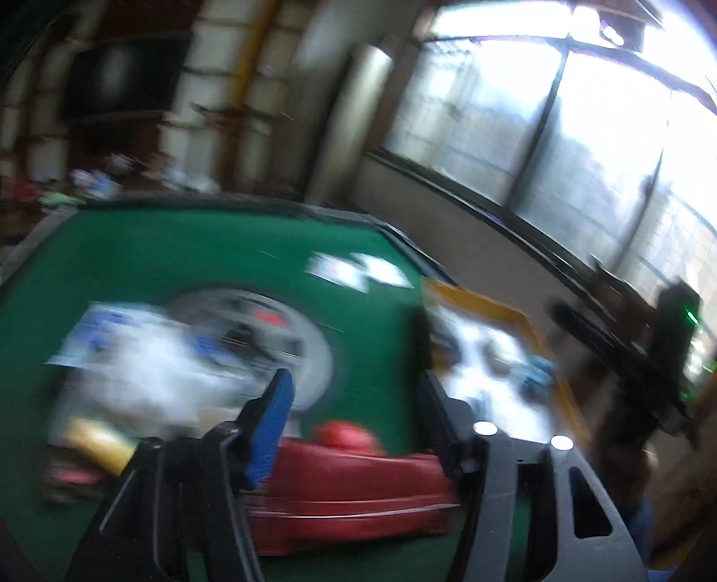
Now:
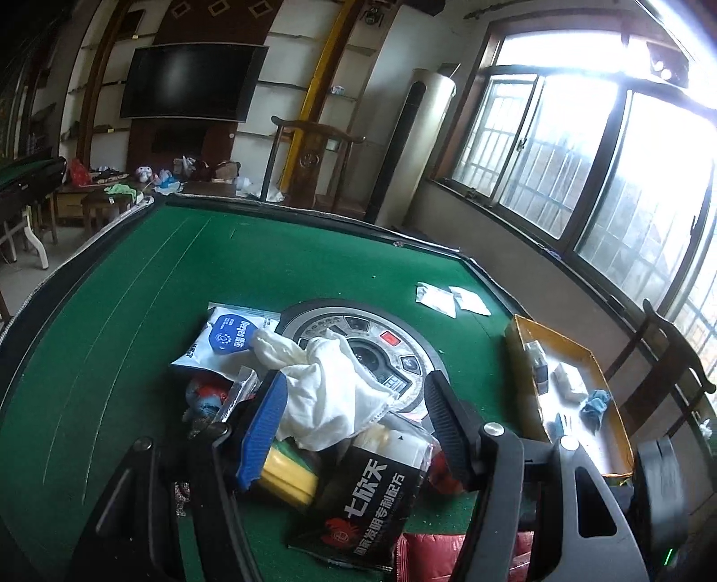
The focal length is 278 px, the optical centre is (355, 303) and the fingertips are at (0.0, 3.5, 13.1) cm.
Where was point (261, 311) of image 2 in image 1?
[141, 304]
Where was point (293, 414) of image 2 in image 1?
[118, 402]
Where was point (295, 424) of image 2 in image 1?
[120, 411]
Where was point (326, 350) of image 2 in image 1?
[161, 341]
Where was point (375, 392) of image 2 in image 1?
[219, 379]
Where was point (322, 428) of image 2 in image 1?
[153, 416]
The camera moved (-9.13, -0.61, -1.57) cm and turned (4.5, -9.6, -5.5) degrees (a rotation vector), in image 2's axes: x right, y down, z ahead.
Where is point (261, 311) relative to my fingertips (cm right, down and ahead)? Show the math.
Same point in image 1: (141, 304)
Lens distortion: too large to triangulate
Depth by eye ≈ 30.9 cm
Right of the camera ≈ -10.8 cm
Down from the camera ≈ 0.9 cm
Offset = (right, down, depth) − fingertips = (-10.8, 0.9, 30.9) − (0.0, 3.5, 13.1) = (-10.8, -2.6, 17.8) cm
If I closed now, would that point be between the fingertips? no
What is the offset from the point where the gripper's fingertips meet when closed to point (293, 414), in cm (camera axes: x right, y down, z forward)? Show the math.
Same point in image 1: (118, 402)
Lens distortion: too large to triangulate
Depth by eye ≈ 15.3 cm
Right of the camera ≈ -3.7 cm
Down from the camera ≈ 6.6 cm
Offset = (right, down, depth) − fingertips = (-3.7, 6.6, 15.3) − (0.0, 3.5, 13.1) = (-3.7, 3.1, 2.2) cm
If I closed now, would that point be between the fingertips? no
